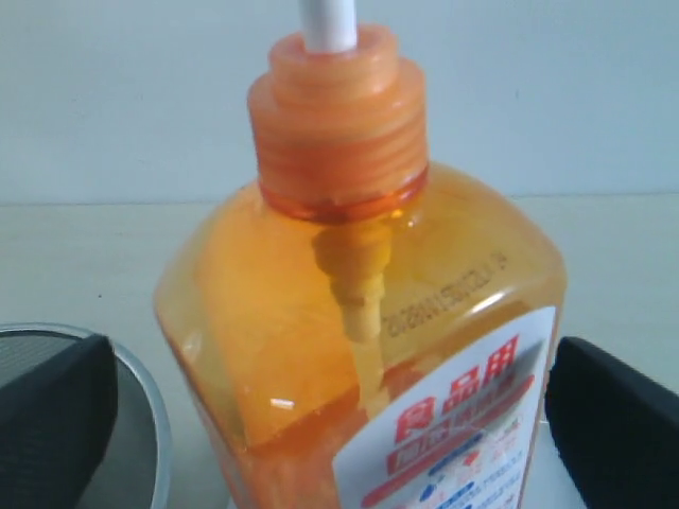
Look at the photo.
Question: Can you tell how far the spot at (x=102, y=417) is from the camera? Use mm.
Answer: 111 mm from the camera.

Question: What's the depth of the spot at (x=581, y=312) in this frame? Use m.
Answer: It's 0.363 m away.

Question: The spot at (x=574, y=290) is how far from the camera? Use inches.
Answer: Looks like 15.0 in.

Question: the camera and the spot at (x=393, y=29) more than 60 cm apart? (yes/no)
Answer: No

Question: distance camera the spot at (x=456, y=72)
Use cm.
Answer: 42.8 cm from the camera.

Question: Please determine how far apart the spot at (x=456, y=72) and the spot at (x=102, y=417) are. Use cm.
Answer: approx 38.8 cm

